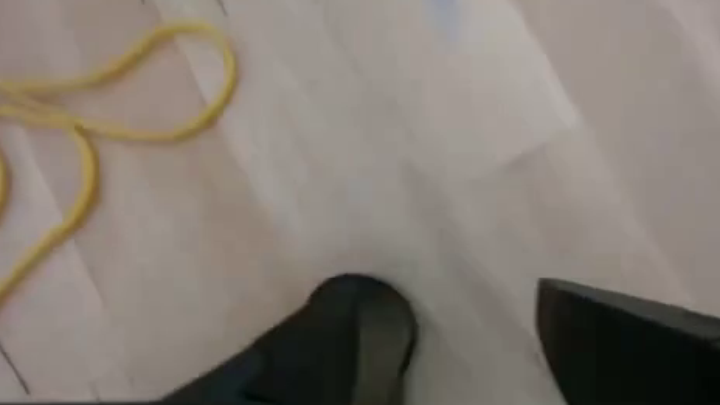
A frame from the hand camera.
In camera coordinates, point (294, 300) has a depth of 0.13 m.
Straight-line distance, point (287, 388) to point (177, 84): 0.10 m.
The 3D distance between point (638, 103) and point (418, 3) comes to 0.07 m.
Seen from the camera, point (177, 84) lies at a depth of 0.14 m.
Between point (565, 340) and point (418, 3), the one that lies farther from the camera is point (418, 3).
